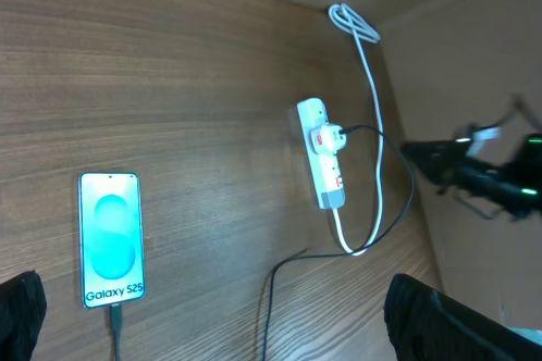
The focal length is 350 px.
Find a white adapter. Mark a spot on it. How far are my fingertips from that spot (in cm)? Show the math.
Where the fingertips would meet: at (217, 291), depth ≈ 9.5 cm
White adapter: at (324, 139), depth ≈ 60.5 cm
Ahead = object depth - fingertip depth = 60.5 - 9.5 = 51.0 cm
Right of the fingertips ≈ 18.0 cm
Down from the fingertips ≈ -8.0 cm
Total distance = √(ahead² + right² + down²) = √(51.0² + 18.0² + (-8.0)²) = 54.7 cm
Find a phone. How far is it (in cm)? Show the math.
Location: (112, 253)
Edge pixels: (109, 172), (113, 303)
Size in the image = √((113 - 109)² + (303 - 172)²) = 131 px
Actual size ≈ 14.4 cm
Depth = focal length × actual size / size in the image = 350 × 14.4 / 131 = 38.5 cm
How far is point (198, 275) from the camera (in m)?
0.46
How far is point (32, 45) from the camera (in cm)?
38.7
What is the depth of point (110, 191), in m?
0.40
